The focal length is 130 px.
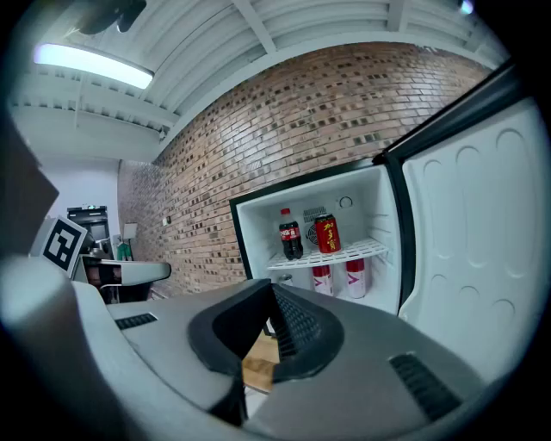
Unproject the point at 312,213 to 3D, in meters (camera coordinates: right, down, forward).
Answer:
(0.148, -0.014, 0.493)

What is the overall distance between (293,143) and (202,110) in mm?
1194

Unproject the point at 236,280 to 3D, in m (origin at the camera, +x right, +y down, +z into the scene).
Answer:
(-0.342, 0.566, 1.067)

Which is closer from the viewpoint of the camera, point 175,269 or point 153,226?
point 175,269

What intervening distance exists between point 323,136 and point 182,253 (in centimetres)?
184.2

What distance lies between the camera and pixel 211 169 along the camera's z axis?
107.7cm

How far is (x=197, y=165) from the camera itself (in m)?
1.15

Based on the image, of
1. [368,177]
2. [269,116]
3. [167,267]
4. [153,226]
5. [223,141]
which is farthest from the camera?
[153,226]

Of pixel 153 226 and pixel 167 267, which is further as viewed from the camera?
pixel 153 226

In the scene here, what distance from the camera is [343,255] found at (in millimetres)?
323

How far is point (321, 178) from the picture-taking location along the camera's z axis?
27.4 centimetres

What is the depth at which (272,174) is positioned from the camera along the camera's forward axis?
0.87 metres

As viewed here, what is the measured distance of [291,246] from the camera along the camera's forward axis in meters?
0.39

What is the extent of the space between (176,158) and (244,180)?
3.677 ft

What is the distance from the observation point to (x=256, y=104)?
862 millimetres

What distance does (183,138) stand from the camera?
48.63 inches

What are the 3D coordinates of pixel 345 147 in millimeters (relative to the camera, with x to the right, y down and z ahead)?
(431, -420, 680)

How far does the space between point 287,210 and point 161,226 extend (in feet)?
6.79

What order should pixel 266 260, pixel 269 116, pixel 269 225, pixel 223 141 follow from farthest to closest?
pixel 223 141 > pixel 269 116 > pixel 269 225 > pixel 266 260

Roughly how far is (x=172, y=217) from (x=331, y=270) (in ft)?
5.88

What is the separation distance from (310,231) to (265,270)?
224mm

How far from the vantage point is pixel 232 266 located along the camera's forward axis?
3.499 feet

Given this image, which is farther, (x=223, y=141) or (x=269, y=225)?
(x=223, y=141)
